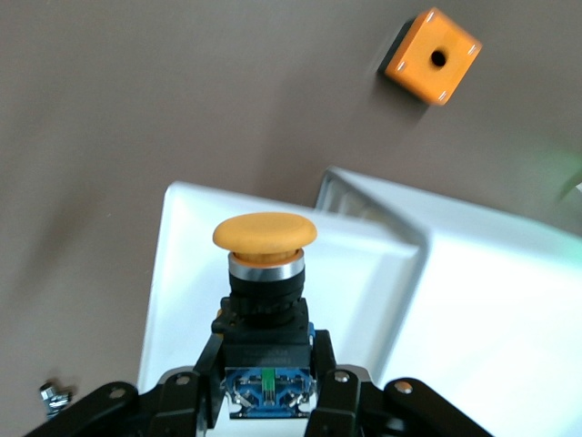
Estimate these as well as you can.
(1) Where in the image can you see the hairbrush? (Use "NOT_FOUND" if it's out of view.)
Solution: NOT_FOUND
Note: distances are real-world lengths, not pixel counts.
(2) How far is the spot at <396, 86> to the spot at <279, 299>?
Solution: 16.4 inches
